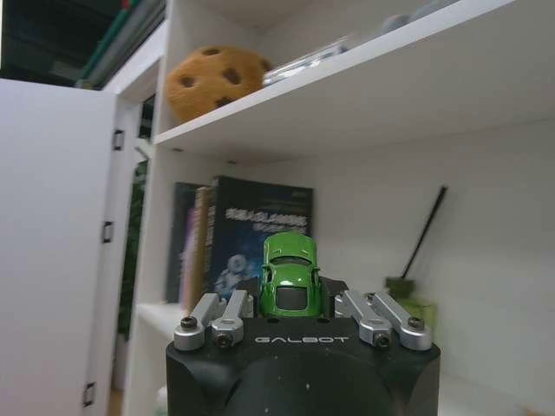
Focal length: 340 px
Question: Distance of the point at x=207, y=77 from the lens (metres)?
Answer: ~0.249 m.

